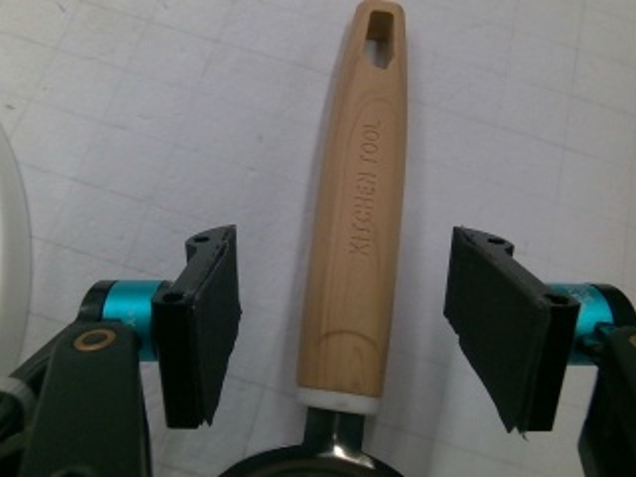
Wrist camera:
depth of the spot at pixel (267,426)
11.0 cm

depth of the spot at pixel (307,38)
14.3 cm

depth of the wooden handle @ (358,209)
10.8 cm

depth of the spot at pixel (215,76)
13.6 cm

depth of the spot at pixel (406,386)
11.7 cm

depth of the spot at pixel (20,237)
11.3 cm

